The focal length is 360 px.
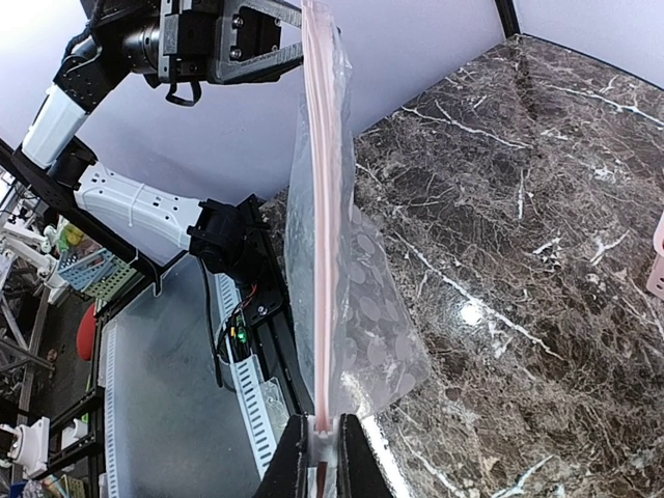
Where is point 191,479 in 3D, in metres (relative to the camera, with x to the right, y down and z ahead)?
(-0.190, 0.334, 0.418)

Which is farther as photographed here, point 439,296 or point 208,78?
point 439,296

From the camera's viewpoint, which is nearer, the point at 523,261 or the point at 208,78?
the point at 208,78

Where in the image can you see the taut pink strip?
[320,260]

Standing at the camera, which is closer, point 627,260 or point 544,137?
point 627,260

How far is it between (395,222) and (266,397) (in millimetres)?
303

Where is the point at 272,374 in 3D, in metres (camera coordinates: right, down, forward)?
(-0.068, 0.169, 0.462)

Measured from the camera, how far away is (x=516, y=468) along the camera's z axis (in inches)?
10.12

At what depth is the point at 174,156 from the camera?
0.62m

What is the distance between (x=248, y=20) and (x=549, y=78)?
1.874 ft

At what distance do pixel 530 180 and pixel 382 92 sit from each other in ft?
1.20

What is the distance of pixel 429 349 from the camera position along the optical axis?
0.38 metres

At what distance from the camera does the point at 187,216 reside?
0.47 m

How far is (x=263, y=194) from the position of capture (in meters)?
0.74

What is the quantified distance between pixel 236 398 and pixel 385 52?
663mm

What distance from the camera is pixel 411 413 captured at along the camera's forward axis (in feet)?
1.13

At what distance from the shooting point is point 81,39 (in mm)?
232

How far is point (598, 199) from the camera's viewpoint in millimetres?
350
